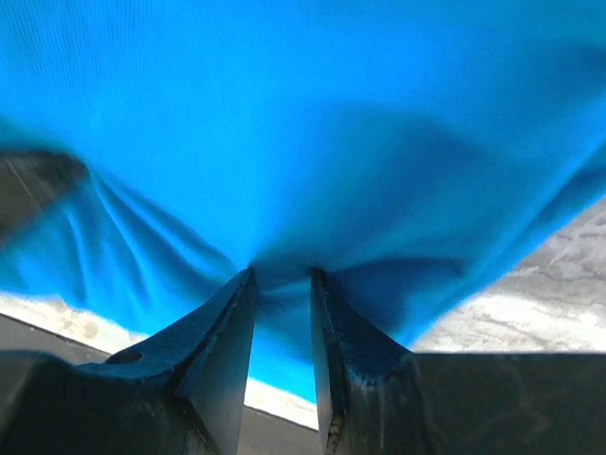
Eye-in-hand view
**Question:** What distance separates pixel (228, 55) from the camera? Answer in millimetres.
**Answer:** 88 mm

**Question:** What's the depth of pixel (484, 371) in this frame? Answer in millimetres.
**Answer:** 33 mm

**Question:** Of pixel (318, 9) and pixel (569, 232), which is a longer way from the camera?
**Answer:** pixel (569, 232)

